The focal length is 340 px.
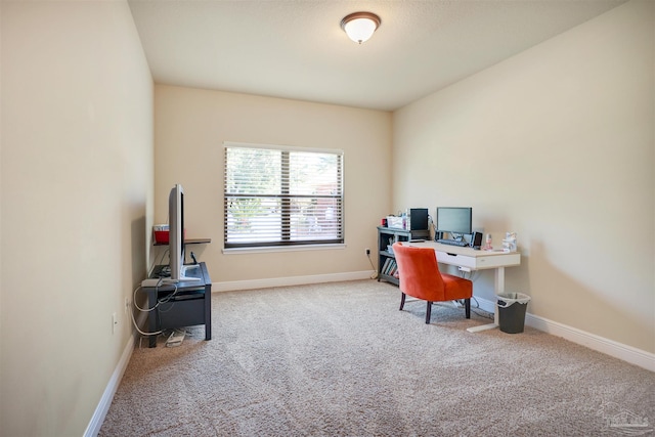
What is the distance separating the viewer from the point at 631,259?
2555 mm

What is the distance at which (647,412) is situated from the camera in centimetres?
191

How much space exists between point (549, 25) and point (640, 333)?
8.36 ft

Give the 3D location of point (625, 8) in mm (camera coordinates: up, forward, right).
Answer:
(1593, 2576, 2265)

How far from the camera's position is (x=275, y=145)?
4.76 m

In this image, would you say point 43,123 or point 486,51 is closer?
point 43,123

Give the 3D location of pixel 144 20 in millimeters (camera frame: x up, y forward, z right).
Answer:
(1630, 2801, -1508)

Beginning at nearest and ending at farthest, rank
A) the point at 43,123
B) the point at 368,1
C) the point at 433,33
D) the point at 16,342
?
the point at 16,342 → the point at 43,123 → the point at 368,1 → the point at 433,33

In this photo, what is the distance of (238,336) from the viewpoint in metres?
3.02

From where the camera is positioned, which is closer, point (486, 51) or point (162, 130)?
point (486, 51)

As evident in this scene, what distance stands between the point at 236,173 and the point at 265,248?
1102mm

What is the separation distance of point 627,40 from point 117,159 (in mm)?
3809

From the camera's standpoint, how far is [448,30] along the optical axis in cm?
294

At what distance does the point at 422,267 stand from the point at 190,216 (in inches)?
117

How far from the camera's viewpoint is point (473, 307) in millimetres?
3943

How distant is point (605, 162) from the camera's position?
106 inches

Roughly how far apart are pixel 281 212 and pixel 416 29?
288 cm

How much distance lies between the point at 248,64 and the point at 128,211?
2.04m

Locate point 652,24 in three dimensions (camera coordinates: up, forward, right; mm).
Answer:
(1390, 2426, 2323)

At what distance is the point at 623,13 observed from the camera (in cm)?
259

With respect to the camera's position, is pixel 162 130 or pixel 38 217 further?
pixel 162 130

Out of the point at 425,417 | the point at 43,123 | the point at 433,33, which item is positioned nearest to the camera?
the point at 43,123

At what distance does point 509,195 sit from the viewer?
11.6 feet
